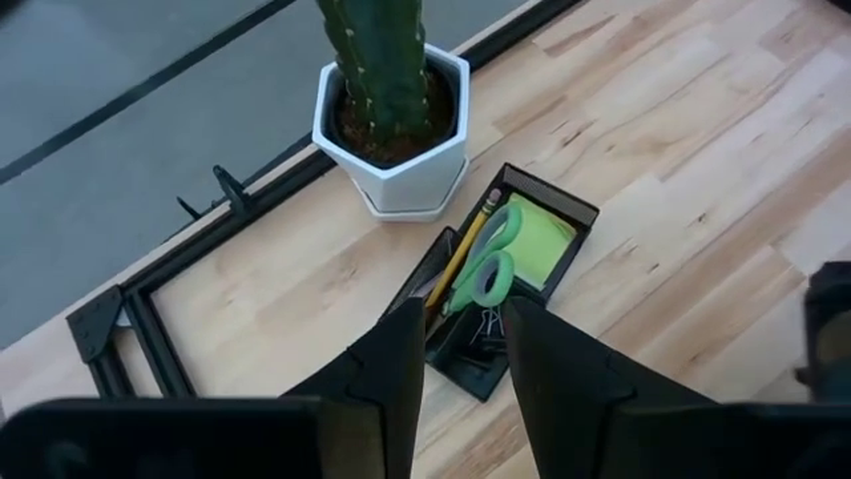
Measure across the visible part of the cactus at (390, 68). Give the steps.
True size ≈ 5.9 cm
Edges: (341, 71), (424, 66)
Size in the image = sqrt((424 - 341)^2 + (71 - 66)^2) = 83 px
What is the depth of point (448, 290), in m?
0.361
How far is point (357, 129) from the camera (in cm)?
37.6
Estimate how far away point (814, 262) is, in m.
0.416
